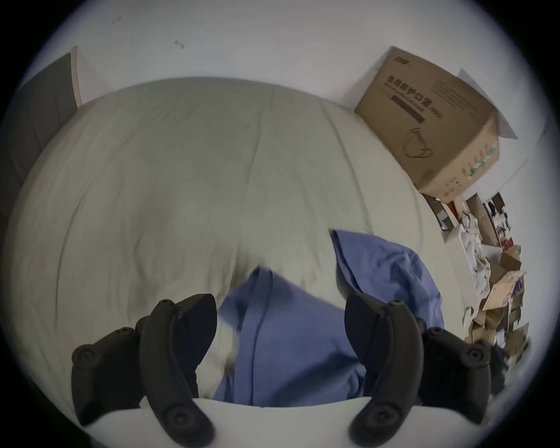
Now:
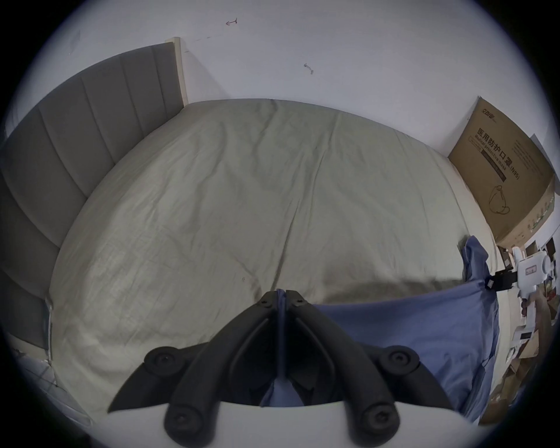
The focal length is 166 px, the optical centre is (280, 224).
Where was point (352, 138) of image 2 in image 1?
[194, 98]
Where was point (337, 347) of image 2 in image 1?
on the gripper
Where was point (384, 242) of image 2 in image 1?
[152, 199]
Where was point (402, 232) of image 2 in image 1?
[188, 182]
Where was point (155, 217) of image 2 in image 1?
out of view
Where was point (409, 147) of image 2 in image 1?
[284, 96]
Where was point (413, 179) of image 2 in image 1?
[258, 121]
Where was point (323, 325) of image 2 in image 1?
on the gripper
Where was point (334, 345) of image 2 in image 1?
on the gripper
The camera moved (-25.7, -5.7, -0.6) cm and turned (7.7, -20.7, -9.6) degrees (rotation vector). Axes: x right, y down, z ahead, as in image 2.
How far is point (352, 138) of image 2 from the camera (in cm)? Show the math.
Match in image 1: (194, 98)
Lens distortion: too large to triangulate
Estimated depth ≈ 42.6 cm
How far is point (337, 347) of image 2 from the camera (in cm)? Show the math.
Match in image 1: it moves with the camera, so can't triangulate
Estimated depth ≈ 5.2 cm
